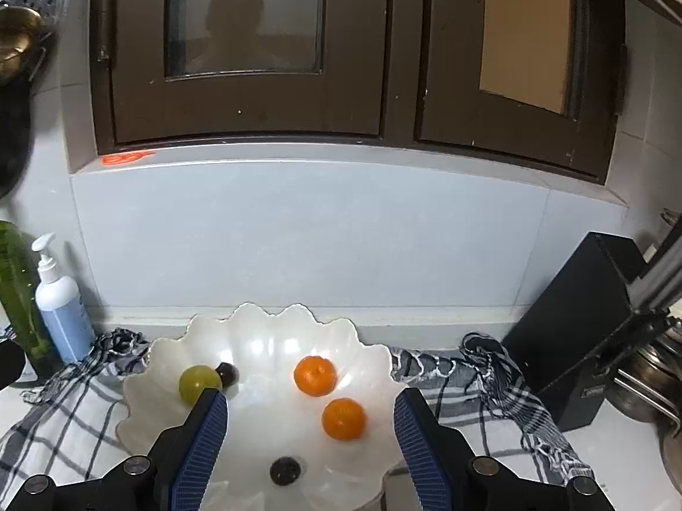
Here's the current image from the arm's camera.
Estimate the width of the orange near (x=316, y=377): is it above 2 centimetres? Yes
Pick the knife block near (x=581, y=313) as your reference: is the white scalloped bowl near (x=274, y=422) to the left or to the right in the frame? left
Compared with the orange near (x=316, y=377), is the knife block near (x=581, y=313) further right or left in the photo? right
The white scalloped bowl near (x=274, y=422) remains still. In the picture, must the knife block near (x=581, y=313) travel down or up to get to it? down
